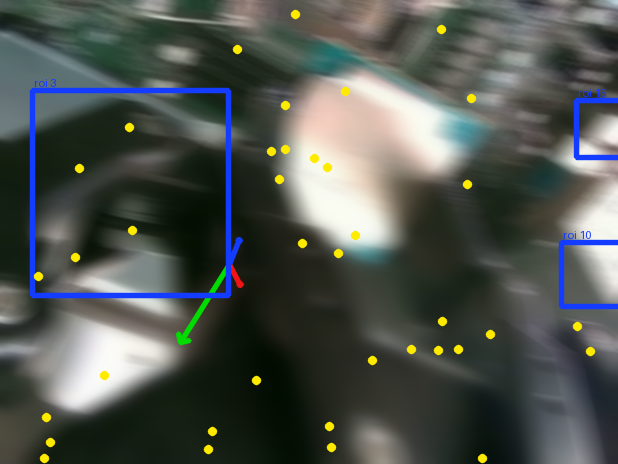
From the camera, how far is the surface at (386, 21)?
283 millimetres
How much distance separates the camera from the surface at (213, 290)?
103 millimetres
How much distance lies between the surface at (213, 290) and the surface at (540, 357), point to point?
57 millimetres
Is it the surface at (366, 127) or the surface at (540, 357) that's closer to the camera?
the surface at (540, 357)
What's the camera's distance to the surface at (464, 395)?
91 millimetres
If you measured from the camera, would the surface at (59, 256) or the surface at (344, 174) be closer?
the surface at (59, 256)
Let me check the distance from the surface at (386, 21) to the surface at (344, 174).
161 millimetres
